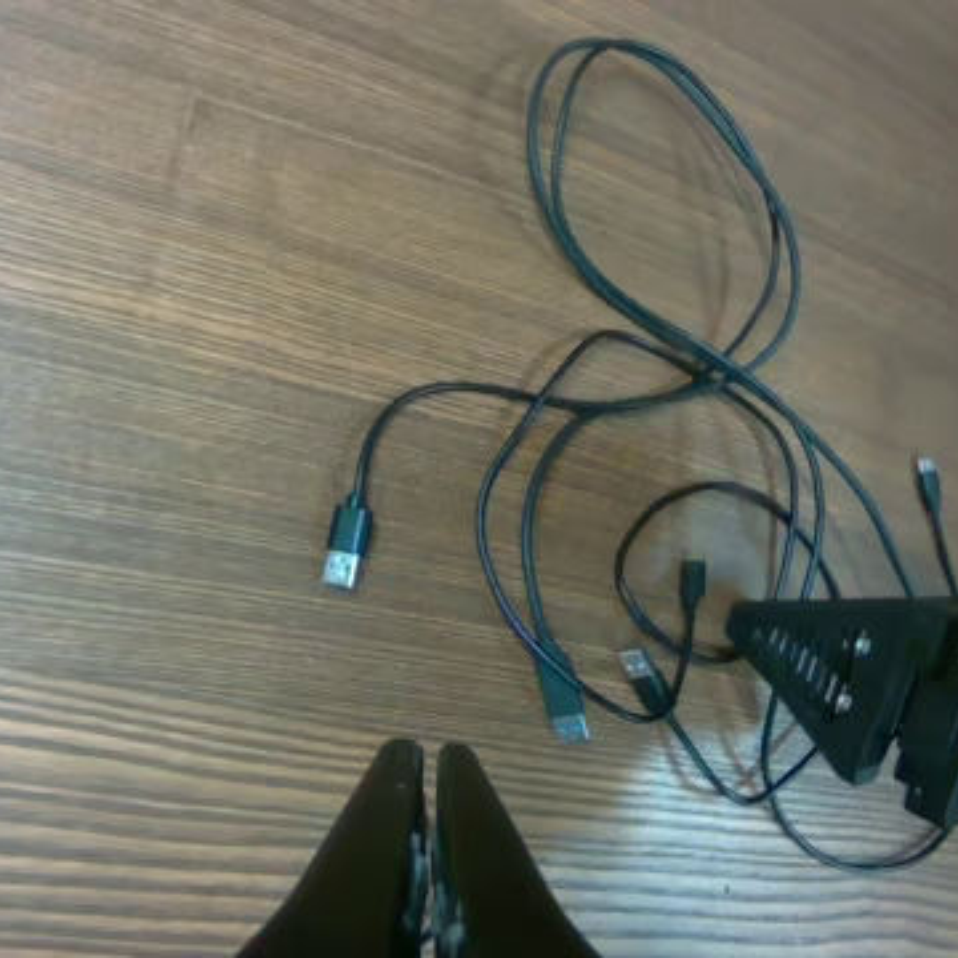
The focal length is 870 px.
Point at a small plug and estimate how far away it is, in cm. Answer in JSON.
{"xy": [349, 522], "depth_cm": 31.9}
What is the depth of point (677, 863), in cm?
36.0
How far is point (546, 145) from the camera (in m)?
0.40
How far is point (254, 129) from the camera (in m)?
0.34
